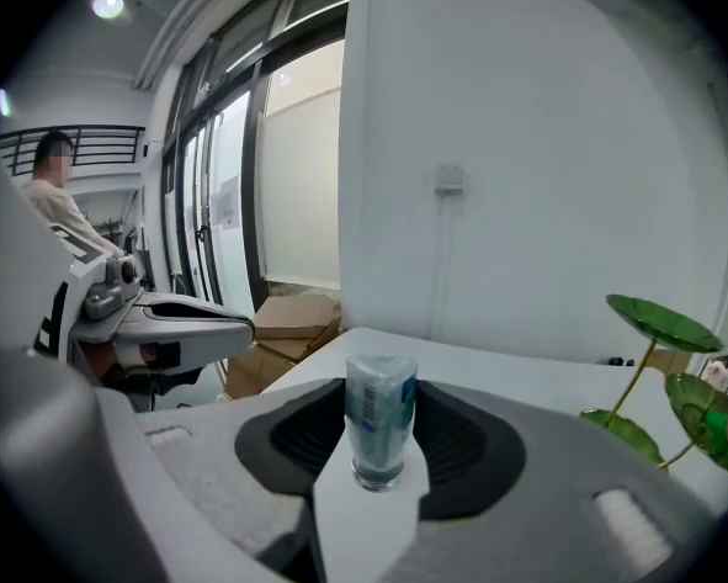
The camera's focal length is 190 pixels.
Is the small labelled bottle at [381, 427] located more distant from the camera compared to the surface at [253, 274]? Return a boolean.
false

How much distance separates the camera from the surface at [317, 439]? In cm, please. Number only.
7.1

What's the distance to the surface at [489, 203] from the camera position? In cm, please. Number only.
44.7

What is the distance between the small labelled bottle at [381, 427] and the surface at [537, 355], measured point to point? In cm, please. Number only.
74.0

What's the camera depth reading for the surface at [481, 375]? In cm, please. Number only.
38.5

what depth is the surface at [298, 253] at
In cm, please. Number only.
116.3

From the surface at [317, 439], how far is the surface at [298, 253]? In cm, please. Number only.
120.5

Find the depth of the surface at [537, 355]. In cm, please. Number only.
48.4

